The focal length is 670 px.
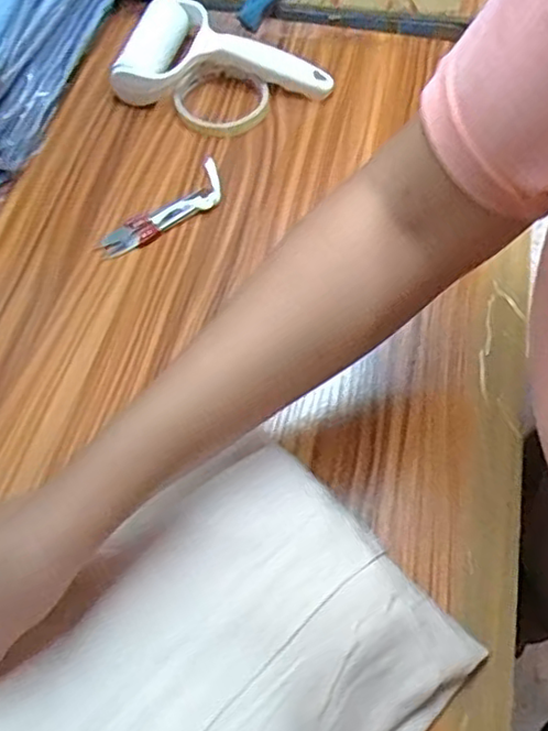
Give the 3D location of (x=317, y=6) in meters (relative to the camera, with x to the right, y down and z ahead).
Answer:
(0.045, -0.371, 0.663)

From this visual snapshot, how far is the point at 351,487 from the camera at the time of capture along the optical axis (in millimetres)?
422

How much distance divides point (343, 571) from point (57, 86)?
48.9 cm

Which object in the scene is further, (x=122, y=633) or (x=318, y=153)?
(x=318, y=153)

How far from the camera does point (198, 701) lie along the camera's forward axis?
333 millimetres

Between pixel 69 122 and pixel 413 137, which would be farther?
pixel 69 122

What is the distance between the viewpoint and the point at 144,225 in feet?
1.726

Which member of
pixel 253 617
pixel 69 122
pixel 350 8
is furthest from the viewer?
pixel 350 8

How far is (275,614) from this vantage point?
0.341m

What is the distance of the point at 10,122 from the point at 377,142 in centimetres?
30.9

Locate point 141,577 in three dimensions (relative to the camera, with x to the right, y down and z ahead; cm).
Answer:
(-7.1, 11.3, 36.9)

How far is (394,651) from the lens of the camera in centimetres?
34.7

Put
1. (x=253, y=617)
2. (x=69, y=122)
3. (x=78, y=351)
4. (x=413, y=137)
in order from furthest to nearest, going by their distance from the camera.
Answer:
(x=69, y=122) → (x=78, y=351) → (x=253, y=617) → (x=413, y=137)

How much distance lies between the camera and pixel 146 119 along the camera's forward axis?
59.8cm

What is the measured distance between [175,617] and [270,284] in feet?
0.576

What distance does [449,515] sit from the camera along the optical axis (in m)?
0.408

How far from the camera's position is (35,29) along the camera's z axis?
536 millimetres

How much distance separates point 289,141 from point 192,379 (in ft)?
1.091

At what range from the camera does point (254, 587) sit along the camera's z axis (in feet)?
1.145

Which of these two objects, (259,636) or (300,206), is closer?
(259,636)

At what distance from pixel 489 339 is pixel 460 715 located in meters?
0.236

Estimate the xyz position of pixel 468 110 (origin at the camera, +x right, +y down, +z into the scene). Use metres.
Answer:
(0.079, -0.104, 0.262)

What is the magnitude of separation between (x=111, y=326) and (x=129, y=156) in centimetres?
17.6
